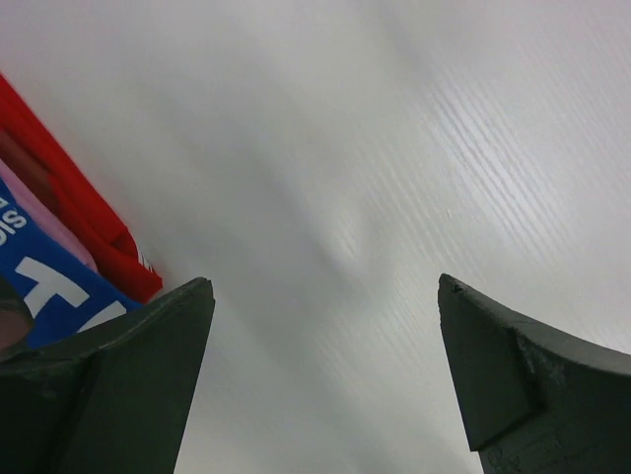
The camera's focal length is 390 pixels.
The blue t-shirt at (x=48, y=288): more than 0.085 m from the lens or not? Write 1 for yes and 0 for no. 1
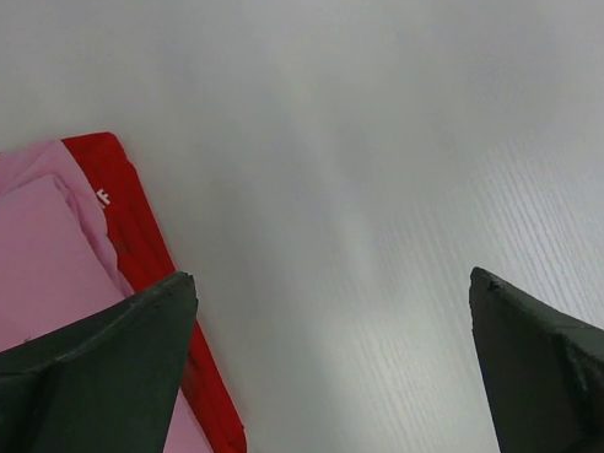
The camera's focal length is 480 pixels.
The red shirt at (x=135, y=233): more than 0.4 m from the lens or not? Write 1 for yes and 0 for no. 0
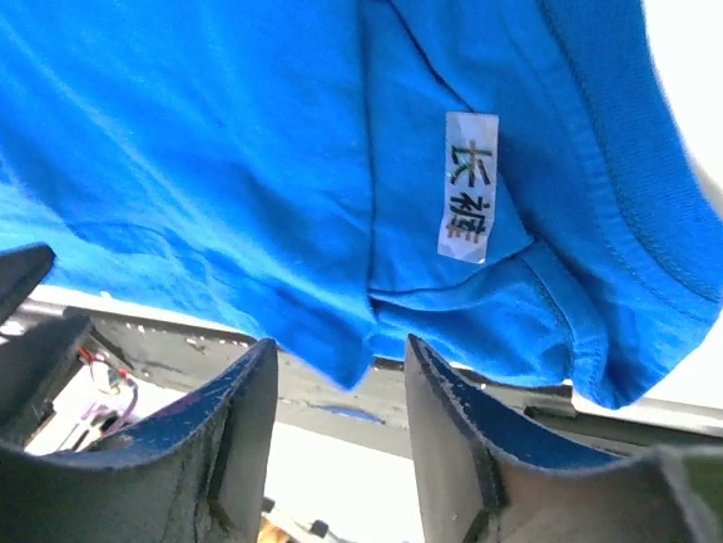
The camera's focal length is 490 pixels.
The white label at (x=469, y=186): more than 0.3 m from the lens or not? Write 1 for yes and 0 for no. 0
